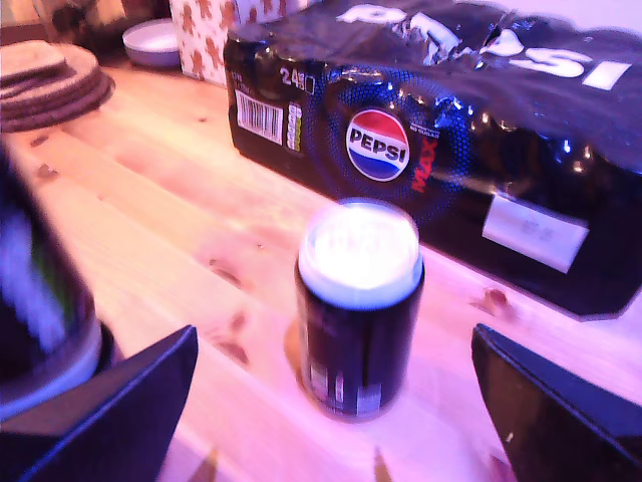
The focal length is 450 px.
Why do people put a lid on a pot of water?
A lid keeps the heat in, so the water boils faster.
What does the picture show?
A dark can stands between two black gripper fingers on a wooden surface, with a black Pepsi Max multipack behind it.
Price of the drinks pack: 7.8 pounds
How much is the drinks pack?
The drinks pack costs 7.8 pounds.
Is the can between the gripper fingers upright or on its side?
Standing upright
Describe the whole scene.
A wooden surface holds a dark can, with a black gripper finger on either side of it and a large wrapped Pepsi Max pack behind. Another dark, blurry object is at the left edge. Farther back are some round woven-looking mats, a pale bowl-like dish and something with a gingerbread-man pattern.
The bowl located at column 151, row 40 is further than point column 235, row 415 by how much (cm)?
42.5
